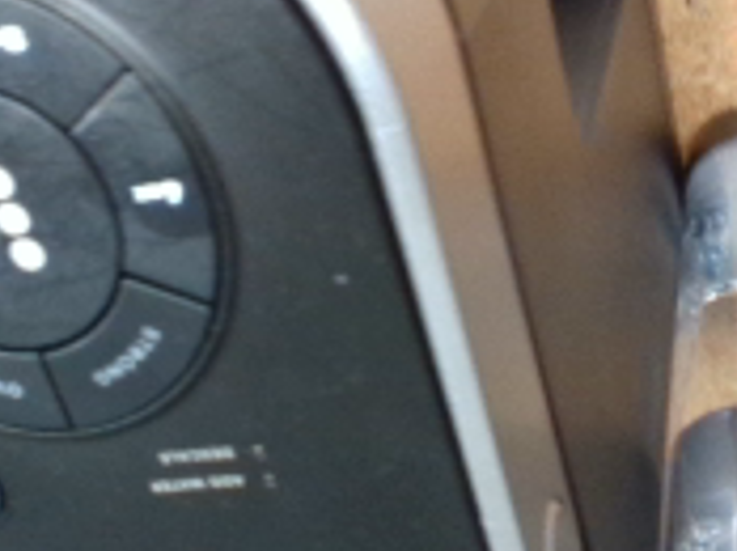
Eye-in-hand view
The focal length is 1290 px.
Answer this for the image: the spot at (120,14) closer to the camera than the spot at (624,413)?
yes
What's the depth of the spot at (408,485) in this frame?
176 millimeters
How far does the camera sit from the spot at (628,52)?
366 millimeters
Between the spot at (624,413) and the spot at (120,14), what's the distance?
150 millimeters
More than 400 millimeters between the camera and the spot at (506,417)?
no
